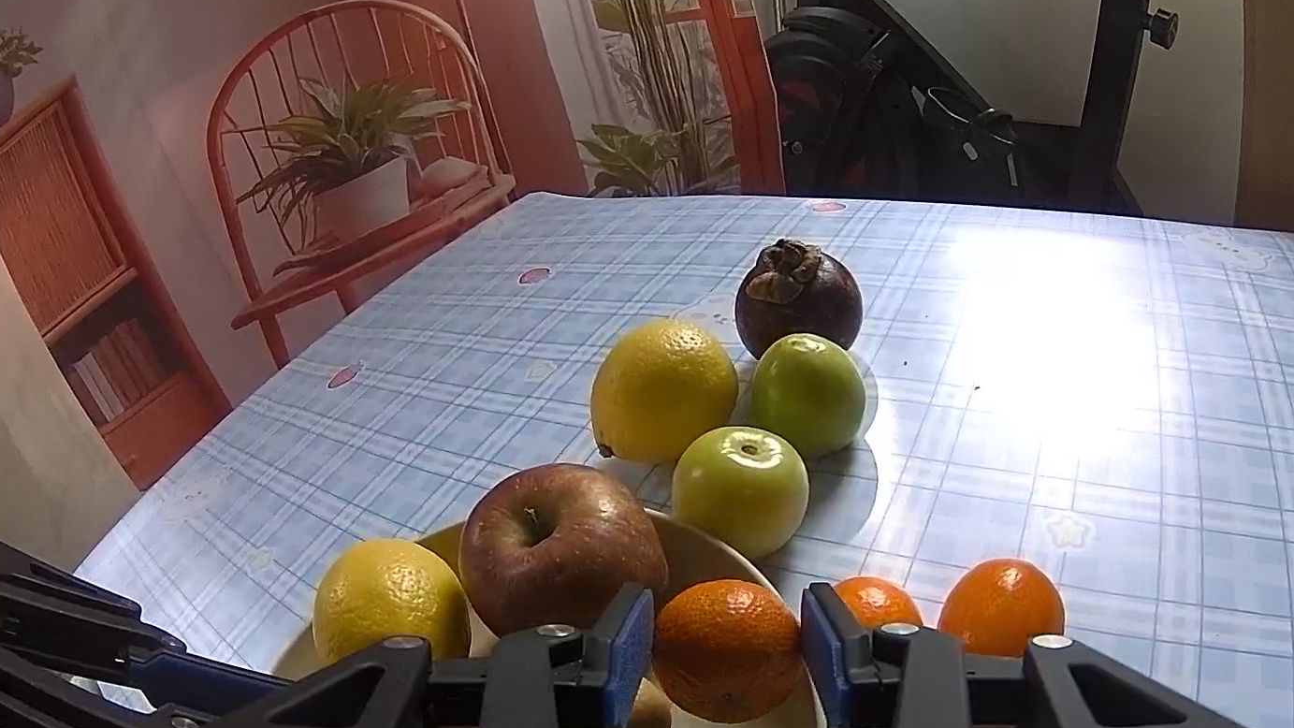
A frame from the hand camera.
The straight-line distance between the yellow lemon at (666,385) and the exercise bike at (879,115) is 1035mm.
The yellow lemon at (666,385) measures 59mm across.
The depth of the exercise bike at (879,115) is 1111mm.
